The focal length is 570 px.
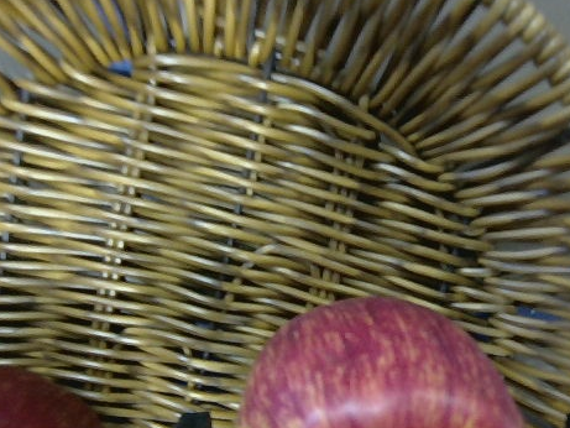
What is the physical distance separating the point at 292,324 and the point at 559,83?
84 millimetres

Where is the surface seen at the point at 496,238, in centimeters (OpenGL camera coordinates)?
(6.1, -0.7, -16.2)

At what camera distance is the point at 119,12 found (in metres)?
0.151

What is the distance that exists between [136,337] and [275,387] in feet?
0.220

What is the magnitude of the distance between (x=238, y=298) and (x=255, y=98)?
0.193 ft

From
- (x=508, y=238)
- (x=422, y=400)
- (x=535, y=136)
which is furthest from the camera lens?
(x=508, y=238)

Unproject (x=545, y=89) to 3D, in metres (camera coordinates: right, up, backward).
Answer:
(0.062, 0.030, -0.134)

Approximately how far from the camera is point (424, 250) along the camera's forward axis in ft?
0.552

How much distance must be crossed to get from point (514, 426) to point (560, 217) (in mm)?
59

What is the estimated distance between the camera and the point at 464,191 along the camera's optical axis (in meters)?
0.162

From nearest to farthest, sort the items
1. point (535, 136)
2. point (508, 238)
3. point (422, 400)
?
point (422, 400)
point (535, 136)
point (508, 238)

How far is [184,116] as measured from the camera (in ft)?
0.536

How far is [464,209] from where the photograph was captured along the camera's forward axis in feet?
0.538

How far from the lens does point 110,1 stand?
5.79 inches

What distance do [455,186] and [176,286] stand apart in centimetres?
8.7

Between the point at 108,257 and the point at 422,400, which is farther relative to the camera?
the point at 108,257

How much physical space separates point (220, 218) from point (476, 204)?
7.4 centimetres

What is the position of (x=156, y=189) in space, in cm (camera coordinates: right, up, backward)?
(-3.6, 0.7, -16.7)

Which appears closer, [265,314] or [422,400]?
[422,400]

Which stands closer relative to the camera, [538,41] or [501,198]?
[538,41]

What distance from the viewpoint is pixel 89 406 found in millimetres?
178

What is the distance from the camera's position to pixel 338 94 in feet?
0.528

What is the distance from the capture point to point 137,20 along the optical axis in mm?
153
